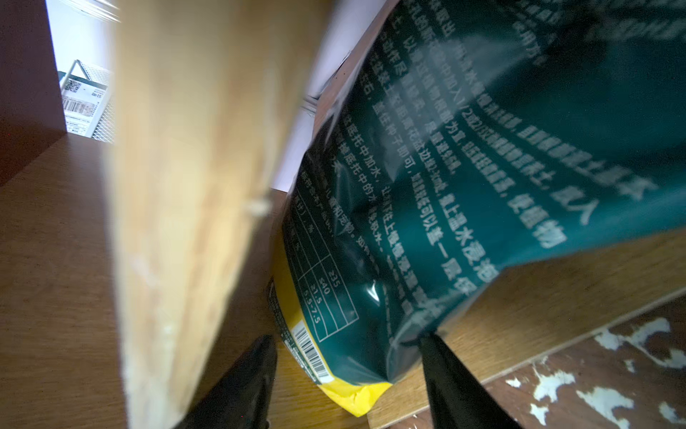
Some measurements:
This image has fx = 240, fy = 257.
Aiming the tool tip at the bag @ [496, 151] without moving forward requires 47 mm to the right and 70 mm up.
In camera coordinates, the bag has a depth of 74 mm.
